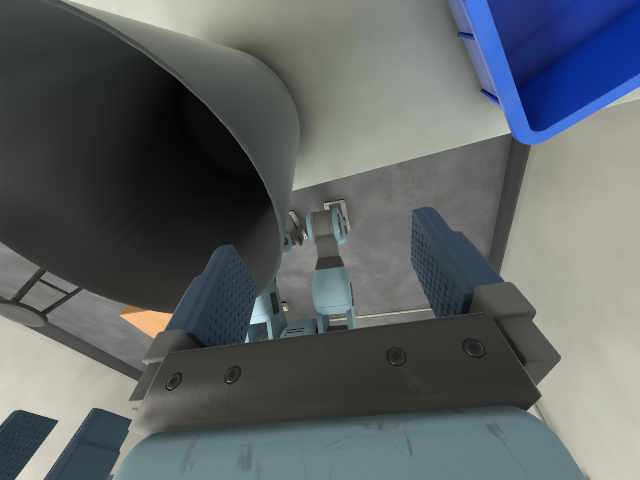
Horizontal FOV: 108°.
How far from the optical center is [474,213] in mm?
1340

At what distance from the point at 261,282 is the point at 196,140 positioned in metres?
0.335

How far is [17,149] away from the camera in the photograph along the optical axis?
0.678 feet

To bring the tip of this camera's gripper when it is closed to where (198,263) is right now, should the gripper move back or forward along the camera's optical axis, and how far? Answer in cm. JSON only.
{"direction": "forward", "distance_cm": 18.4}

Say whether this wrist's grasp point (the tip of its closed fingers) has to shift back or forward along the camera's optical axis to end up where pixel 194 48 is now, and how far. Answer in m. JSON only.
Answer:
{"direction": "forward", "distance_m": 0.034}

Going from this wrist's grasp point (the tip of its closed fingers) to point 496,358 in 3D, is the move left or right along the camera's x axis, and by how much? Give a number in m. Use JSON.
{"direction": "right", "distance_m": 0.036}

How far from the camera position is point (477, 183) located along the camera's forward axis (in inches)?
48.17

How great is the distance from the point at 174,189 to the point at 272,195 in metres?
0.297

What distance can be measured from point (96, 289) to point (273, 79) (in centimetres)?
32.6

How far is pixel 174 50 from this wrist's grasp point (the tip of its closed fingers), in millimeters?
146

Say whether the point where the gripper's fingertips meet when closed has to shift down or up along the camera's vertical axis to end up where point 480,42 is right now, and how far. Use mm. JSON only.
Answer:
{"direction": "up", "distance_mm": 203}

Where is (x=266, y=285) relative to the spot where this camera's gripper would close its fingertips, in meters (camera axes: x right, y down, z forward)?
(-0.054, 0.036, 0.090)

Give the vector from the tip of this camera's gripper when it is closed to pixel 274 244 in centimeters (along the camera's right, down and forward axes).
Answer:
(-5.5, -0.3, 13.1)

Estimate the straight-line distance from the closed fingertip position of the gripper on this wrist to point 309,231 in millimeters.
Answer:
721

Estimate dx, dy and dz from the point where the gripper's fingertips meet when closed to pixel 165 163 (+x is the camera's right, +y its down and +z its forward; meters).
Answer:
(-0.250, -0.130, 0.238)

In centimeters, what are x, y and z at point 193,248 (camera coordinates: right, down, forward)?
(-18.1, 1.2, 33.1)

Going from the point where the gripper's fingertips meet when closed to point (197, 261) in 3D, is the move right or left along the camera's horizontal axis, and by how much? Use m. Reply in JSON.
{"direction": "left", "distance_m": 0.171}

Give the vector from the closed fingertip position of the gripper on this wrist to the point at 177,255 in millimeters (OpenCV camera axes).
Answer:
(-198, 14, 185)

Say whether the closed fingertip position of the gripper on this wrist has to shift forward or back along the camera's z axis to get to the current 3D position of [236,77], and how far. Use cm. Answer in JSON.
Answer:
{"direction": "forward", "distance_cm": 5.5}

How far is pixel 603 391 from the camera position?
0.865 metres
